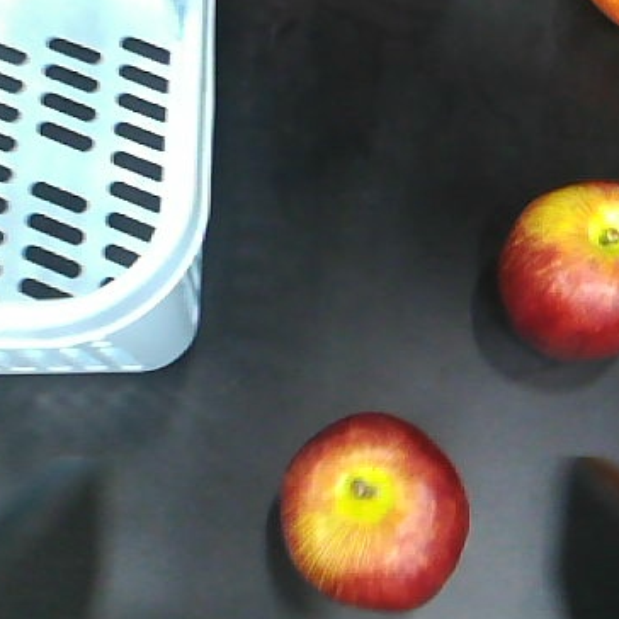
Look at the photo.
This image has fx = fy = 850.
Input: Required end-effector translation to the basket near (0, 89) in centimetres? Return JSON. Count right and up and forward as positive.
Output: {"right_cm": -17.0, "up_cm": 1.9, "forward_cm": 37.3}
